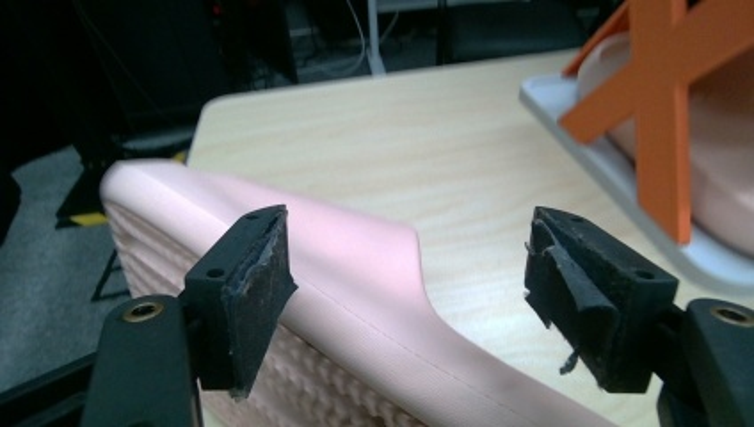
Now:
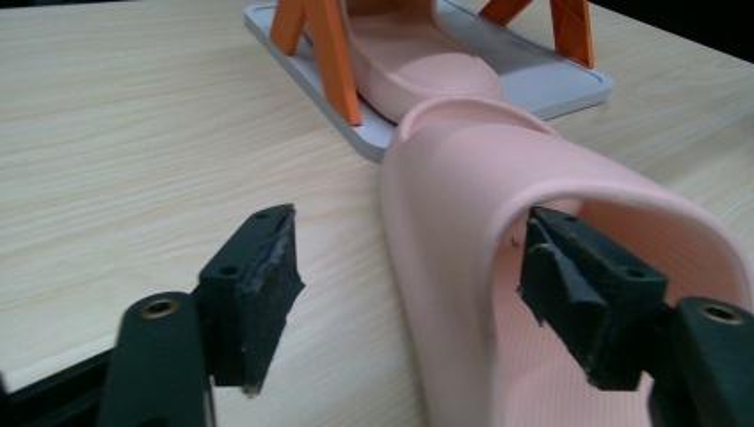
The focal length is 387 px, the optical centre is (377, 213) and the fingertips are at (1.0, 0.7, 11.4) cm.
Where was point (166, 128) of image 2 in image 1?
[475, 217]
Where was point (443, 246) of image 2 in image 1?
out of view
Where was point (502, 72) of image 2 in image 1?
out of view
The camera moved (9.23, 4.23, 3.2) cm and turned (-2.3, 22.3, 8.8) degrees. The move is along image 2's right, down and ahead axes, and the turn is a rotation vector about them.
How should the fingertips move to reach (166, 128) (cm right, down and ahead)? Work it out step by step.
Same point in image 1: (475, 217)
Lens distortion: small
With the camera's turn undone = (475, 217) rotated by (2.3, -22.3, -8.8) degrees = (321, 198)
Disparity in x = 321 - 166 = 155 px
Pixels from centre = 321 - 377 = -56 px
Depth = (focal length * move right - pixels from centre * move ahead) / disparity = (387 * 9.23 - (-56) * 3.2) / 155 = (3572.01 - (-179.2)) / 155 = 3751.21 / 155 = 24.2 cm
Right of the camera = (x - centre x) * depth / focal length = (166 - 377) * 24.2 / 387 = -13.2 cm
Down from the camera = (y - centre y) * depth / focal length = (128 - 213) * 24.2 / 387 = -5.3 cm
From the fingertips = (right, down, depth) - fingertips = (-13.2, -5.3, 24.2) - (1.0, 0.7, 11.4) = (-14.2, -6.0, 12.8) cm
Would the fingertips close on that exact spot? no
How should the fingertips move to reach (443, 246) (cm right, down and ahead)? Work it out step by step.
Same point in image 1: out of view, so can't triangulate
Estimated depth ≈ 10.6 cm
Right of the camera = (x - centre x) * depth / focal length = (443 - 377) * 10.6 / 387 = 1.8 cm
Down from the camera = (y - centre y) * depth / focal length = (246 - 213) * 10.6 / 387 = 0.9 cm
From the fingertips = (right, down, depth) - fingertips = (1.8, 0.9, 10.6) - (1.0, 0.7, 11.4) = (0.8, 0.2, -0.8) cm
Would the fingertips close on that exact spot? yes
